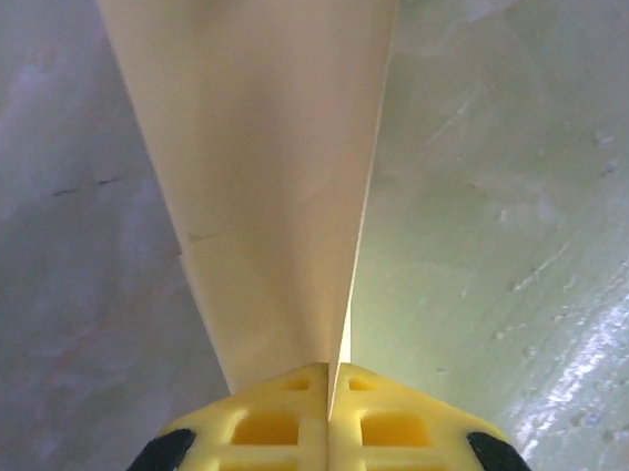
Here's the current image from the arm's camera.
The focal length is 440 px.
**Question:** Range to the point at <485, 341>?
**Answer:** 3.7 inches or so.

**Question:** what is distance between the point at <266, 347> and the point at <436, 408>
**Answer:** Roughly 1.7 inches in a straight line.

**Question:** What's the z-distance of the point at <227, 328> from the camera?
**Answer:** Looks like 4.0 inches.

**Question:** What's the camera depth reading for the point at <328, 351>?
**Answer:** About 3.9 inches.

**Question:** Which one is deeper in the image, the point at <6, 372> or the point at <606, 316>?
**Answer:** The point at <6, 372>, by depth.

